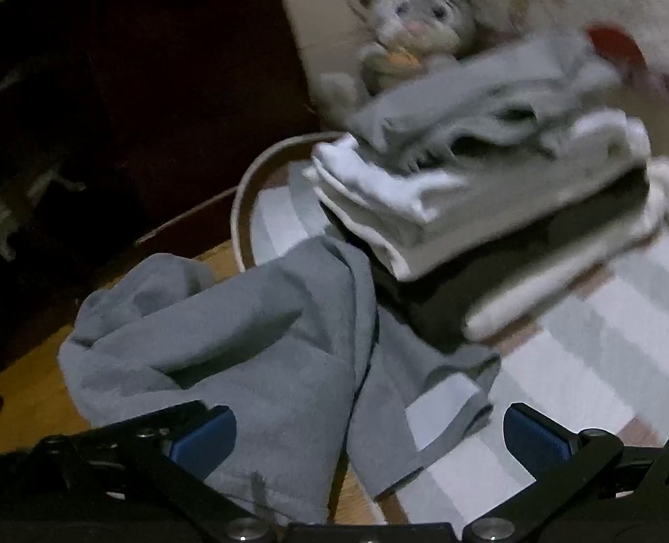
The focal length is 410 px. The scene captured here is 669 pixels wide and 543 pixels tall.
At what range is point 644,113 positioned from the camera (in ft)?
1.476

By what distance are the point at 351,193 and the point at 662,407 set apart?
37.0 cm

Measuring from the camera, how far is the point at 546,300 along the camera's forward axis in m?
0.418

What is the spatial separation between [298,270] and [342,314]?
73mm

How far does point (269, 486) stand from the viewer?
0.299 meters

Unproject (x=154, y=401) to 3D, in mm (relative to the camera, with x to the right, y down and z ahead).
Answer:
(-170, 116, 349)

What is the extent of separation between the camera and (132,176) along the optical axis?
605 millimetres

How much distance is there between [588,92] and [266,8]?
0.490 metres

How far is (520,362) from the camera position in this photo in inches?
14.65

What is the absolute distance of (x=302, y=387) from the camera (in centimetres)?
35.8

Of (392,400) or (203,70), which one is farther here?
(203,70)

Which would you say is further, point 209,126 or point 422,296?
point 209,126

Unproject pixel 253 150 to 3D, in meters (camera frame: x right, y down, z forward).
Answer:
(-0.137, -0.205, 0.672)

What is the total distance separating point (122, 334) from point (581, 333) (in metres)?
0.475

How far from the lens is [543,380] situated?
35.0cm

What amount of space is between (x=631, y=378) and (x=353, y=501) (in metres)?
0.289

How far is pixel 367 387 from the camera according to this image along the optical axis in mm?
354

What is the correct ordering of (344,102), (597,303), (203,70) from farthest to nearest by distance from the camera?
(344,102)
(203,70)
(597,303)

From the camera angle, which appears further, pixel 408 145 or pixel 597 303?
pixel 597 303

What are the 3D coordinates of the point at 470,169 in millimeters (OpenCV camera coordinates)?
(99, -78, 292)

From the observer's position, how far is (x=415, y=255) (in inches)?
13.54

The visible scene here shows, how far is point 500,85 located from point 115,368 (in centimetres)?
43.1

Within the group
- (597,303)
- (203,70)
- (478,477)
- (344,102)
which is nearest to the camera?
(478,477)
